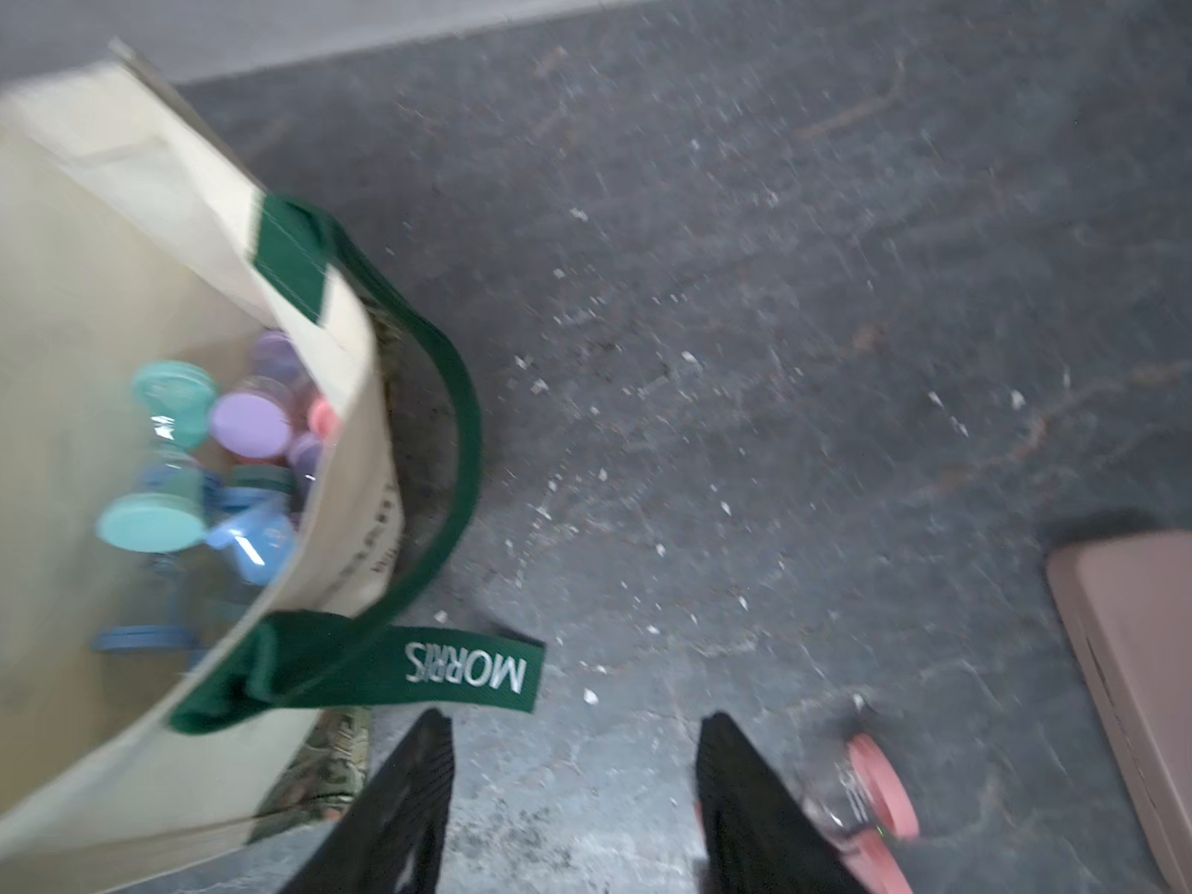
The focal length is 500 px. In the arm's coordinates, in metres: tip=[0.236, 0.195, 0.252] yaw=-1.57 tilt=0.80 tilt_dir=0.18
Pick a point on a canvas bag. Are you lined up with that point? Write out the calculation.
Canvas bag: pixel (94, 249)
Where the gripper would land if it went straight down: (653, 658)
Error right in the picture ≈ -0.288 m
Error up in the picture ≈ 0.197 m
Picture right, in the arm's axes = (cos(yaw), sin(yaw)) = (cos(-1.57), sin(-1.57)) = (0.001, -1.000)
Picture up, in the arm's axes = (-sin(yaw), cos(yaw)) = (1.000, 0.001)
Move = error right × picture right + error up × picture up = -0.288 × (0.001, -1.000) + 0.197 × (1.000, 0.001) = (0.197, 0.288) m
Goal = tip + move = (0.236, 0.195) + (0.197, 0.288) = (0.433, 0.483) m
Length of the move = √(0.197² + 0.288²) = 0.349 m
Lined up (within 0.02 m)? 0.349 ≥ 0.02, so no
